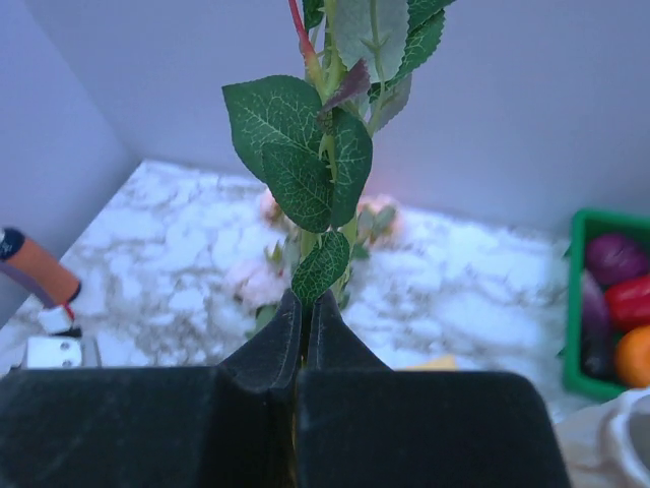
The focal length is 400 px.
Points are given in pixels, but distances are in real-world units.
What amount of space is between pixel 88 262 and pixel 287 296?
2.139ft

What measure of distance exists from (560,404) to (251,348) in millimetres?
481

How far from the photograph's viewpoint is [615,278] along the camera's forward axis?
0.483 m

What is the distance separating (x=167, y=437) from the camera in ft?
0.100

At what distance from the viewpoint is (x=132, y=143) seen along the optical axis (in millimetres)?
782

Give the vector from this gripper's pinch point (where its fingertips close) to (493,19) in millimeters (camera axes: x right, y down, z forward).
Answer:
(167, -240, 236)

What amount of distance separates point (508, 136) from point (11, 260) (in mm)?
655

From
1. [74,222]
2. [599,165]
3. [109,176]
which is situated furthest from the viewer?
[109,176]

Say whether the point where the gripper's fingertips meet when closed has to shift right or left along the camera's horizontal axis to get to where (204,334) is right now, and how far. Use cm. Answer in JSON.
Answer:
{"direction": "left", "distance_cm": 16.6}

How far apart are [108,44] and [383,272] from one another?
529 mm

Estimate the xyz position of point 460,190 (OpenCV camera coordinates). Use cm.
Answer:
(19.5, -8.2, 58.5)

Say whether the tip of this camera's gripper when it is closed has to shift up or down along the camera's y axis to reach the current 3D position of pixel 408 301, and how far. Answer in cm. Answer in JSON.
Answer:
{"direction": "down", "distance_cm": 5.6}

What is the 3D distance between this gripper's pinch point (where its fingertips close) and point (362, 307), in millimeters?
411

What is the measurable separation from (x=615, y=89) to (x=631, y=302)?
0.772 ft

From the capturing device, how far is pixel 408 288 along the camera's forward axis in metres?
0.559

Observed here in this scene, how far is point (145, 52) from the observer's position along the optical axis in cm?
57.3

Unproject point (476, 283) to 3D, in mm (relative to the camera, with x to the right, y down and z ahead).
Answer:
(206, 51, 549)

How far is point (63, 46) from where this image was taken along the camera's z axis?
0.623 meters

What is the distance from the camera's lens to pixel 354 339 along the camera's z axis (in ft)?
0.313

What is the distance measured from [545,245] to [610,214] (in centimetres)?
8.8

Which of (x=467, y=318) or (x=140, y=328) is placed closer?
(x=467, y=318)

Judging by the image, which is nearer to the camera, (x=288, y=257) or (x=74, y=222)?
(x=288, y=257)

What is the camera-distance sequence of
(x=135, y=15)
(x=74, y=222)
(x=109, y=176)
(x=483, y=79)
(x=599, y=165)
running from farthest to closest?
(x=109, y=176) > (x=74, y=222) > (x=135, y=15) > (x=599, y=165) > (x=483, y=79)

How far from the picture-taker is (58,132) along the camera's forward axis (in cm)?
66.4

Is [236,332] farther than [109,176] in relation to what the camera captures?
No

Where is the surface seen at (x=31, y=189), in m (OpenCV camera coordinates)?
(-0.484, -0.092, 0.645)

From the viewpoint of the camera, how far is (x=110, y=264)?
653 millimetres
